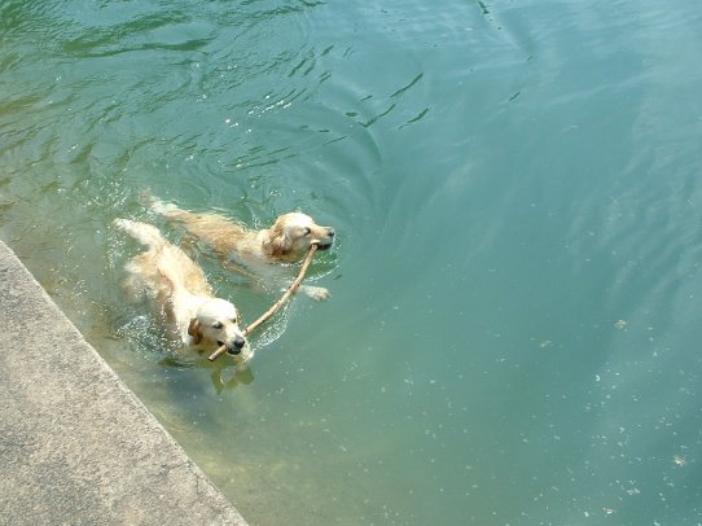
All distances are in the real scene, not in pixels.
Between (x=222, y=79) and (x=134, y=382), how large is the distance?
448 centimetres

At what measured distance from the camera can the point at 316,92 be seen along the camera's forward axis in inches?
350

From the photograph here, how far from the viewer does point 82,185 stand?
754cm

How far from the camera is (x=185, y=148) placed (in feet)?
26.5

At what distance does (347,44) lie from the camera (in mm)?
9633

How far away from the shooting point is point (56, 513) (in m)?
3.62

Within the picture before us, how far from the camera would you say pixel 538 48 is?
955cm

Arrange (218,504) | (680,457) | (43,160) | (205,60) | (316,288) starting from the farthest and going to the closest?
(205,60) → (43,160) → (316,288) → (680,457) → (218,504)

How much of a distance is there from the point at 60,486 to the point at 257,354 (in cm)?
239

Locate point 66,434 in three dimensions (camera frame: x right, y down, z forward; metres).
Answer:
(-1.43, 0.86, 3.93)

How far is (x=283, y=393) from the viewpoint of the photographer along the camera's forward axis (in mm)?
5598

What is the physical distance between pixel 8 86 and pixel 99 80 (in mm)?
1010

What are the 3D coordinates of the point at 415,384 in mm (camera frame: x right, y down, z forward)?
(459, 870, 5655)

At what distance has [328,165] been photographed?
26.3ft

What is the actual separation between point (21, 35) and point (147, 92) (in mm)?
2177

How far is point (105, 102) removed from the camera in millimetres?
8577

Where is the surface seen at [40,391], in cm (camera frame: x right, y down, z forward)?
(-163, 68, 410)

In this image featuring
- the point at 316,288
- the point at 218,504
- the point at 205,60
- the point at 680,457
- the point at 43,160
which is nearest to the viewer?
the point at 218,504

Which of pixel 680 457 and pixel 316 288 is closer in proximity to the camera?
pixel 680 457

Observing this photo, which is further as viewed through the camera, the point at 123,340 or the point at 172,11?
the point at 172,11

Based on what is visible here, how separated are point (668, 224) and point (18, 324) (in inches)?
212

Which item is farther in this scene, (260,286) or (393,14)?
(393,14)

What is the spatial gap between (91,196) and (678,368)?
17.4 feet
